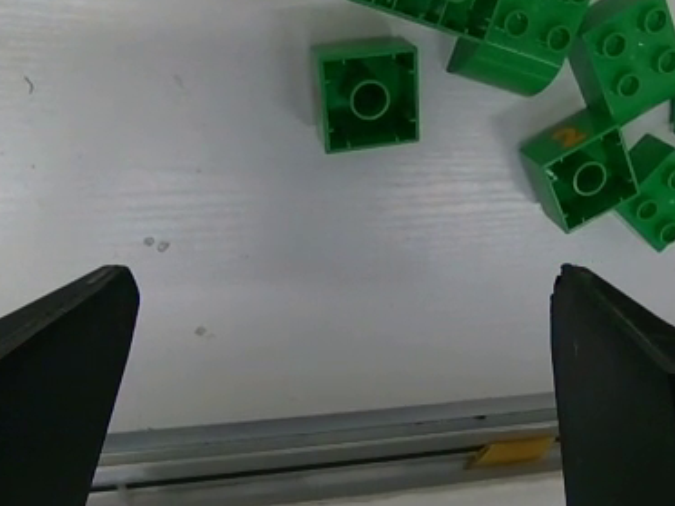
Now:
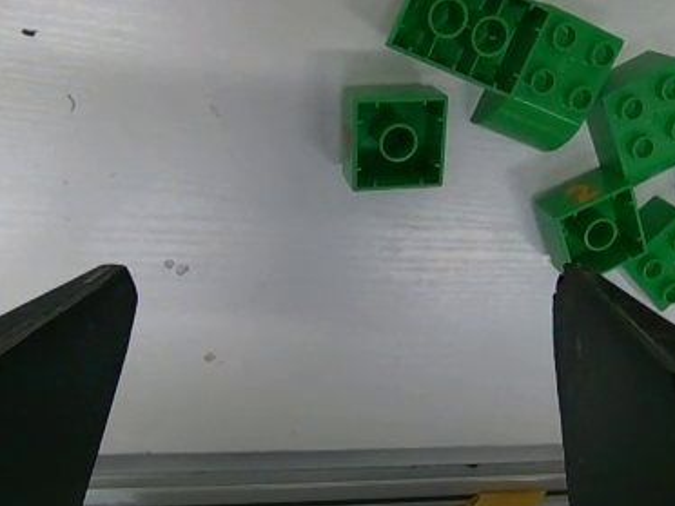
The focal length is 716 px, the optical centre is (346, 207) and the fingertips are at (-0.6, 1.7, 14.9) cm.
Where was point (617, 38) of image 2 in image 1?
out of view
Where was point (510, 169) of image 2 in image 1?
[491, 117]
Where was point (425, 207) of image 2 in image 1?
[405, 163]
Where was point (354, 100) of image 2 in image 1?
[320, 59]
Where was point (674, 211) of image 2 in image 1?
[666, 148]
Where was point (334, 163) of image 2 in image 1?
[307, 125]
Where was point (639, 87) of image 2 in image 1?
[620, 22]
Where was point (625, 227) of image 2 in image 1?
[615, 169]
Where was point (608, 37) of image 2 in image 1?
out of view
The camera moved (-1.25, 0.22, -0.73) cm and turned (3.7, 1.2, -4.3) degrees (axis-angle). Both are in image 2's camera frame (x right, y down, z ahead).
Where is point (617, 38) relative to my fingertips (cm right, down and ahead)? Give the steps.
Match in image 1: out of view, so can't triangulate
Estimated depth: about 24.0 cm
Right of the camera = (x - centre x) * depth / focal length = (617 - 346) * 24.0 / 716 = 9.1 cm
Down from the camera = (y - centre y) * depth / focal length = (38 - 207) * 24.0 / 716 = -5.7 cm
From the fingertips = (right, down, depth) - fingertips = (9.1, -5.7, 24.0) - (-0.6, 1.7, 14.9) = (9.7, -7.4, 9.1) cm
Between the fingers? no
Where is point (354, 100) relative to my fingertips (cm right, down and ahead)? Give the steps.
Match in image 1: (320, 59)
Lens distortion: small
Corrected for the turn = (320, 59) rotated by (-3.7, -1.2, 4.3) degrees = (315, 104)
Parallax in x = 315 - 354 = -39 px
Pixels from centre = 315 - 346 = -31 px
Depth = (focal length * move right - pixels from centre * move ahead) / parallax = (716 * (-1.25) - (-31) * (-0.73)) / (-39) = (-895 - 22.63) / (-39) = -917.63 / (-39) = 23.5 cm
Right of the camera = (x - centre x) * depth / focal length = (354 - 346) * 23.5 / 716 = 0.3 cm
Down from the camera = (y - centre y) * depth / focal length = (100 - 207) * 23.5 / 716 = -3.5 cm
From the fingertips = (right, down, depth) - fingertips = (0.3, -3.5, 23.5) - (-0.6, 1.7, 14.9) = (0.9, -5.2, 8.6) cm
Between the fingers? no
